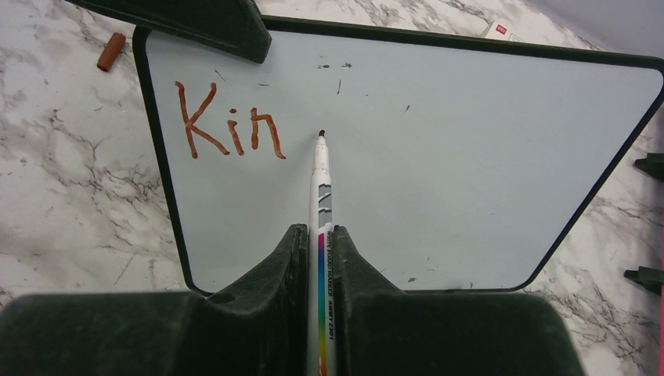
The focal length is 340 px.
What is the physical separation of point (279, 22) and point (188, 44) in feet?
0.147

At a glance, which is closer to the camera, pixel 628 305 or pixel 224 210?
pixel 224 210

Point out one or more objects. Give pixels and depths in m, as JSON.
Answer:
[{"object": "whiteboard", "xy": [438, 156], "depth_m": 0.212}, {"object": "marker", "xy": [322, 196], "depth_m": 0.155}]

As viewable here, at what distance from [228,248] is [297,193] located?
2.77 inches

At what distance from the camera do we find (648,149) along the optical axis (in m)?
0.439

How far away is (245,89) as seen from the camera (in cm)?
17.6

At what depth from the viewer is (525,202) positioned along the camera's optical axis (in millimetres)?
243

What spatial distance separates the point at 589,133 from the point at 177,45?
24.4 cm

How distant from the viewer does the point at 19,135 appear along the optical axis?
0.997 ft

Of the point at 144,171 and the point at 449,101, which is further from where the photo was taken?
the point at 144,171

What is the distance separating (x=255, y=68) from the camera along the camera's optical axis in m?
0.170

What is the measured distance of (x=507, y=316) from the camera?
0.033 m

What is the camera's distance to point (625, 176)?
0.419 metres

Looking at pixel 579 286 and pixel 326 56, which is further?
pixel 579 286

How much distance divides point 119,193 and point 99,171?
0.096 feet

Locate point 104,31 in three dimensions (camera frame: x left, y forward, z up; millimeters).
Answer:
(240, 350, 167)

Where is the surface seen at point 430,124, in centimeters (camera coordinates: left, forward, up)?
(-5.6, 19.8, 3.9)

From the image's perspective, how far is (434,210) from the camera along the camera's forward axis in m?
0.240
